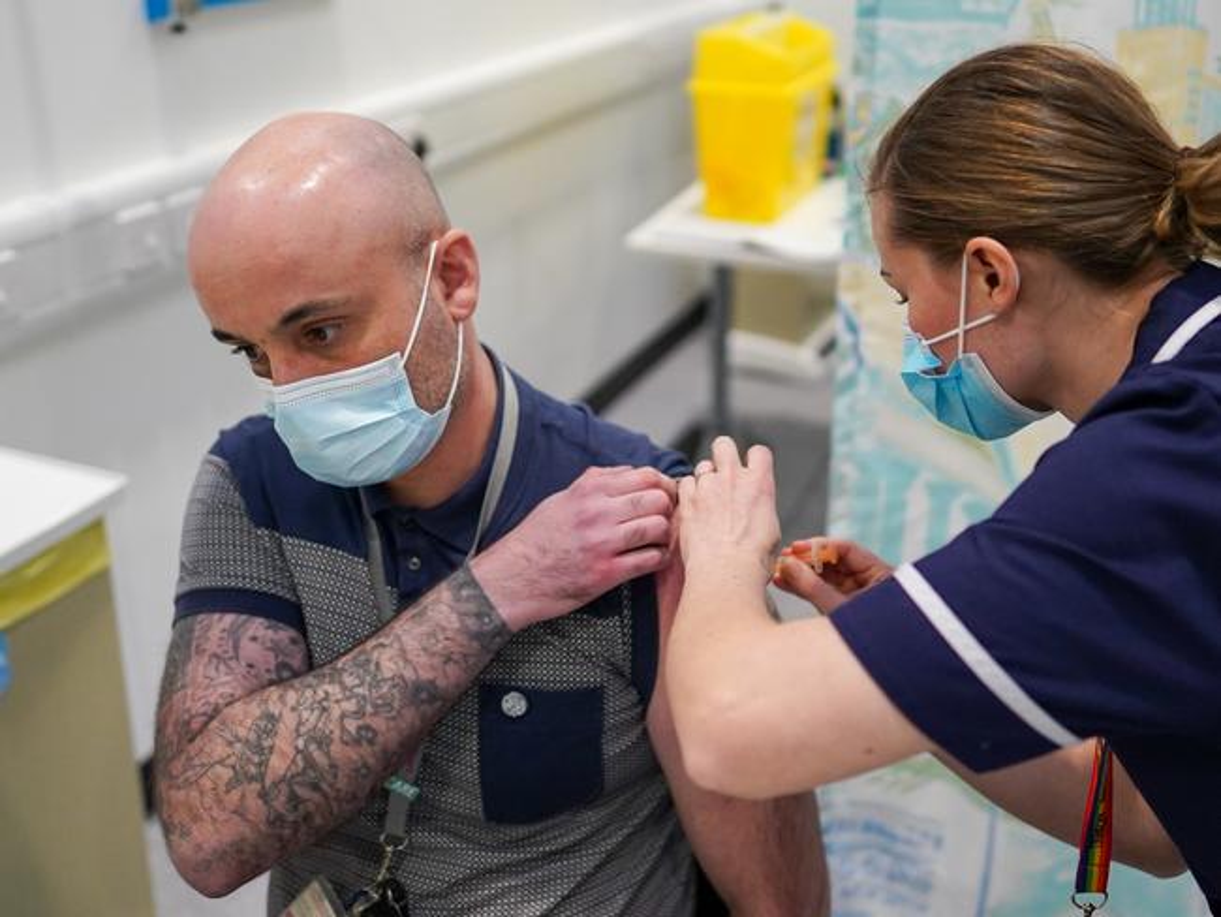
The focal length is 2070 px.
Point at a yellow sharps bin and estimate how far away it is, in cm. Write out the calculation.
Position in the image: (761, 111)
Edges: (746, 220), (774, 12)
Size in the image = √((774 − 746)² + (220 − 12)²) = 210 px
Physical size ≈ 30.8 cm
Distance from the camera = focal length × physical size / size in the image = 2070 × 30.8 / 210 = 303.6 cm
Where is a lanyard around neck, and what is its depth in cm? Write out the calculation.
Position in the image: (387, 611)
Edges: (384, 867), (500, 367)
Size in the image = √((500 − 384)² + (867 − 367)²) = 513 px
Physical size ≈ 36.9 cm
Distance from the camera = focal length × physical size / size in the image = 2070 × 36.9 / 513 = 148.9 cm
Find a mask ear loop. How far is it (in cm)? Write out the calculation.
Position in the image: (962, 305)
Edges: (960, 357), (964, 252)
Size in the image = √((964 − 960)² + (357 − 252)²) = 105 px
Physical size ≈ 6.9 cm
Distance from the camera = focal length × physical size / size in the image = 2070 × 6.9 / 105 = 136.0 cm
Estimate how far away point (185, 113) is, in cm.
232.5
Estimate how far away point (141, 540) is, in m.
2.388
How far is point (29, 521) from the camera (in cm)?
168.8
